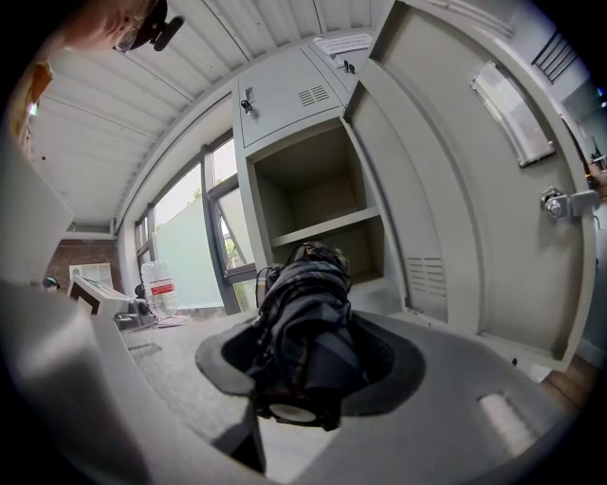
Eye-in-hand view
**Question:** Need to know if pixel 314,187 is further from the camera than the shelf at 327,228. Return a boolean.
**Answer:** true

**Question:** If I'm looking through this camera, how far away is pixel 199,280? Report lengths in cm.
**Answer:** 142.6 cm

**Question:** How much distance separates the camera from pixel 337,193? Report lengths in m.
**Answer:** 0.654 m

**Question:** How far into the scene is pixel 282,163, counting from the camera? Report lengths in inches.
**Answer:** 15.2 in

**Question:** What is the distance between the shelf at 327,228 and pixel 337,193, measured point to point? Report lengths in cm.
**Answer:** 39.9 cm

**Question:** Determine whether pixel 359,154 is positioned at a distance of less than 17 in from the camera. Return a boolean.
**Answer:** true

